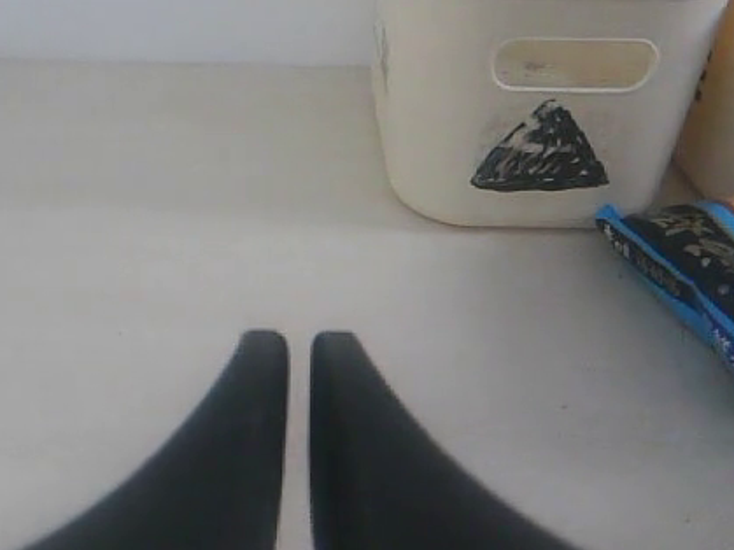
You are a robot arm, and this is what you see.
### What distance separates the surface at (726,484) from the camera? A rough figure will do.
0.35m

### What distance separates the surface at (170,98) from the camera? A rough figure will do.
0.60m

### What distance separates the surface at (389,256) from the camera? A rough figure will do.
0.45m

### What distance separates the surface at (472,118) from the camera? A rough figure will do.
0.43m

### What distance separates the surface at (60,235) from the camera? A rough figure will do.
0.45m

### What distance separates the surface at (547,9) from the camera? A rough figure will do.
0.39m

